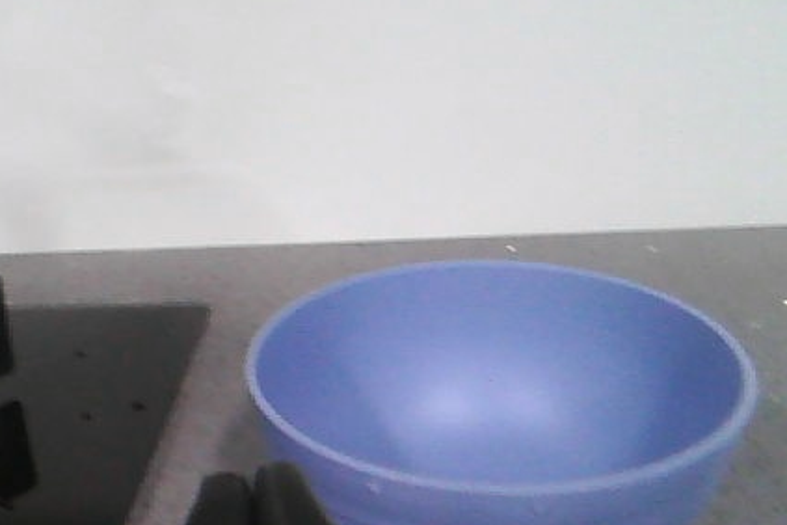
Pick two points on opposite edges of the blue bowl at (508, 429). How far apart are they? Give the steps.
Real size ≈ 12.1 cm
Opposite edges: (268, 437), (739, 437)
Apparent size = 739 - 268 = 471 px
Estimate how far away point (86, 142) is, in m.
0.584
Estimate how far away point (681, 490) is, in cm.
22.0
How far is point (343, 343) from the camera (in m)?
0.336
